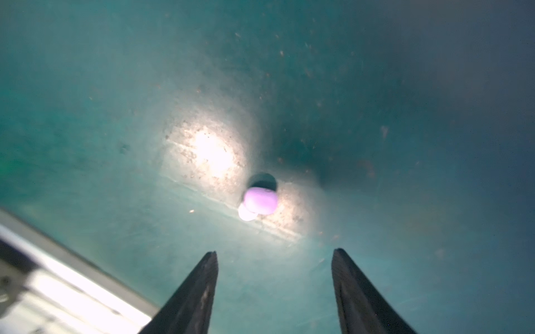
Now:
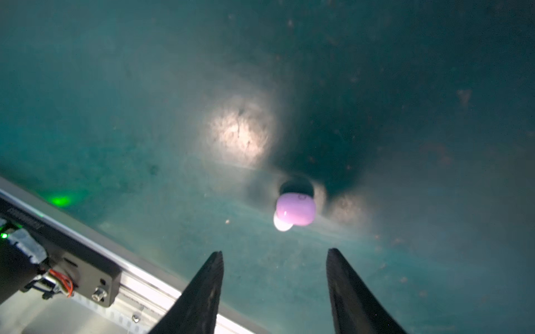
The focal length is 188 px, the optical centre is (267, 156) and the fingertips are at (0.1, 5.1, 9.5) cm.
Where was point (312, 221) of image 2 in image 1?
[273, 215]
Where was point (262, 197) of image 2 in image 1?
[230, 189]
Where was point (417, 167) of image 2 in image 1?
[353, 177]
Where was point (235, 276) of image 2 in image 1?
[186, 273]
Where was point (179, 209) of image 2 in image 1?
[141, 194]
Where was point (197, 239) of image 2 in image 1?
[152, 230]
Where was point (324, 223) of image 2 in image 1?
[281, 219]
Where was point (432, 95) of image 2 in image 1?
[366, 126]
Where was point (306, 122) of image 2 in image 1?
[280, 129]
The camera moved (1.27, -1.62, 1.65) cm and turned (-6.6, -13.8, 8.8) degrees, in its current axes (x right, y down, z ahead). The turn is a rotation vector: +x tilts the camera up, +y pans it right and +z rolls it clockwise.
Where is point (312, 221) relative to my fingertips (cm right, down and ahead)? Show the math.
Match in image 1: (273, 215)
Lens distortion: small
With the camera's turn undone = (273, 215) rotated by (6.6, 13.8, -8.8) degrees = (326, 189)
Parallax in y = 189 - 221 = -32 px
Pixels from centre = 189 - 156 = 33 px
Depth = (focal length · move down - pixels from centre · move ahead) / parallax = (188 · (-1.62) - 33 · 1.65) / (-32) = (-304.56 - 54.45) / (-32) = -359.01 / (-32) = 11.2 cm
Right of the camera ≈ 2.6 cm
Down from the camera ≈ 3.6 cm
From the fingertips = (right, down, depth) - fingertips = (2.6, 3.6, 11.2) - (0.1, 5.1, 9.5) = (2.5, -1.5, 1.7) cm
Would the fingertips close on that exact spot? no
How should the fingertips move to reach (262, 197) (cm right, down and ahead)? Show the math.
Match in image 1: (230, 189)
Lens distortion: small
With the camera's turn undone = (230, 189) rotated by (6.6, 13.8, -8.8) degrees = (279, 168)
Parallax in y = 168 - 197 = -29 px
Pixels from centre = 168 - 156 = 12 px
Depth = (focal length · move down - pixels from centre · move ahead) / parallax = (188 · (-1.62) - 12 · 1.65) / (-29) = (-304.56 - 19.8) / (-29) = -324.36 / (-29) = 11.2 cm
Right of the camera ≈ -0.4 cm
Down from the camera ≈ 2.3 cm
From the fingertips = (right, down, depth) - fingertips = (-0.4, 2.3, 11.2) - (0.1, 5.1, 9.5) = (-0.5, -2.8, 1.7) cm
Would the fingertips close on that exact spot? no
